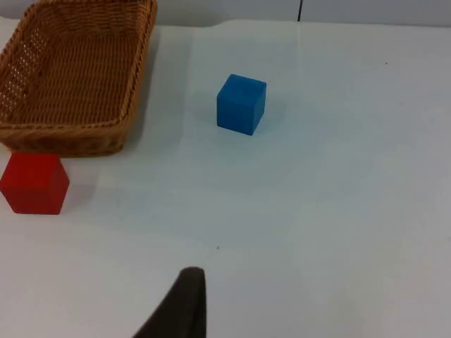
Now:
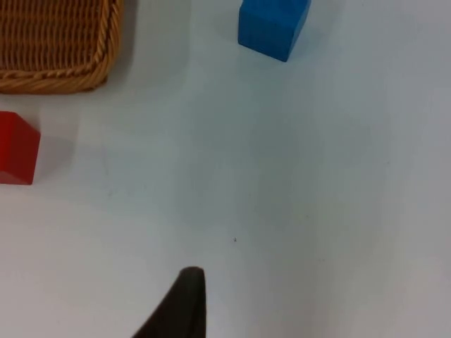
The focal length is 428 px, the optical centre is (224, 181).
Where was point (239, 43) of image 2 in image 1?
[218, 125]
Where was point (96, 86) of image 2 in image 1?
[115, 151]
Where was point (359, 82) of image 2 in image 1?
[305, 147]
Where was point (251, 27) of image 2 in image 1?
[226, 109]
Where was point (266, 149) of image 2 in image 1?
[241, 187]
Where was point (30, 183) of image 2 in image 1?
[58, 213]
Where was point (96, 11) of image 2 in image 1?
[117, 109]
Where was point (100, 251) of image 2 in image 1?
[110, 258]
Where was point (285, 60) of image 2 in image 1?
[251, 134]
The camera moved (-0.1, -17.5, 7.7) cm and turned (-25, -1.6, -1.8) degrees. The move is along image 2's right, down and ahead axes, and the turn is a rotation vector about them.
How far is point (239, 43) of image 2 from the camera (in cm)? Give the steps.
Same point in image 1: (218, 125)
Lens distortion: small
Corrected for the turn = (218, 125) rotated by (25, 1.6, 1.8) degrees = (236, -91)
Parallax in y = -91 - 43 = -134 px
Pixels from centre = -91 - 181 = -272 px
Depth = (focal length * move down - pixels from centre * move ahead) / parallax = (428 * (-17.5) - (-272) * 7.7) / (-134) = (-7490 - (-2094.4)) / (-134) = -5395.6 / (-134) = 40.3 cm
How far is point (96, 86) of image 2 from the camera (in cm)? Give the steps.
Same point in image 1: (115, 151)
Lens distortion: small
Corrected for the turn = (115, 151) rotated by (25, 1.6, 1.8) degrees = (118, -59)
Parallax in y = -59 - 86 = -145 px
Pixels from centre = -59 - 181 = -240 px
Depth = (focal length * move down - pixels from centre * move ahead) / parallax = (428 * (-17.5) - (-240) * 7.7) / (-145) = (-7490 - (-1848)) / (-145) = -5642 / (-145) = 38.9 cm
